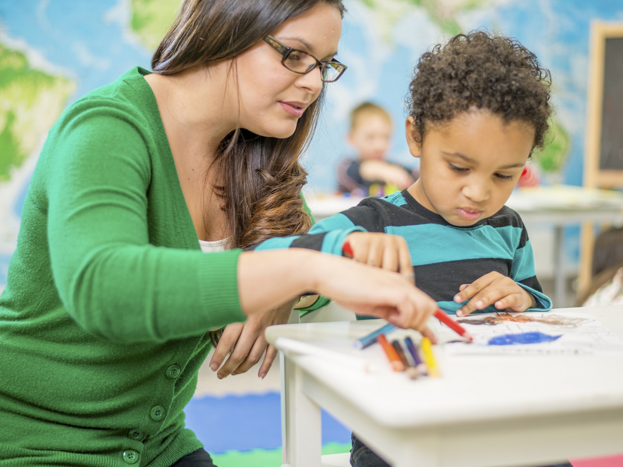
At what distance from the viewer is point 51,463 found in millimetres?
920

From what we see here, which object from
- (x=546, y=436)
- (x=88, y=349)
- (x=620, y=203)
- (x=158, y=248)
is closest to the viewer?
(x=546, y=436)

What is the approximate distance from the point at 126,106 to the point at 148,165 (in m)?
0.09

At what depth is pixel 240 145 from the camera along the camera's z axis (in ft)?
4.09

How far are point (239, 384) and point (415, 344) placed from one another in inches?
77.4

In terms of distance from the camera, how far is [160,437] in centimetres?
108

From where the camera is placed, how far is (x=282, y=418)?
1.10 metres

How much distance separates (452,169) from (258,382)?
1.81m

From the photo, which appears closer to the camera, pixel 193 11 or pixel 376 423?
pixel 376 423

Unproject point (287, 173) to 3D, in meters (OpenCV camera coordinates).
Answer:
(-0.04, -0.11, 1.26)

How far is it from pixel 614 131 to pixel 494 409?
386cm

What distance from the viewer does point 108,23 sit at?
3711mm

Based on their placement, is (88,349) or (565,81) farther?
(565,81)

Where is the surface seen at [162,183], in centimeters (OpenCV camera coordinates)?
(-21, -7, 96)

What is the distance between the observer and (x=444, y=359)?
725 millimetres

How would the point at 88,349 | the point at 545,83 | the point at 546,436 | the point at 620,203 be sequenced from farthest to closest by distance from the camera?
the point at 620,203, the point at 545,83, the point at 88,349, the point at 546,436

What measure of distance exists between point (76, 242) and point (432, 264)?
588mm

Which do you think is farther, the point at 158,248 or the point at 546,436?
the point at 158,248

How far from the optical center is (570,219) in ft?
10.1

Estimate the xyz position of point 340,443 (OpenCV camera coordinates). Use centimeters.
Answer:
(9, 65, 208)

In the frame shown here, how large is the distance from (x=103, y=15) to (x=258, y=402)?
241cm

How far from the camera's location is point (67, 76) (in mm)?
3675

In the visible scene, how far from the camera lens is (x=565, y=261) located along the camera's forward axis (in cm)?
440
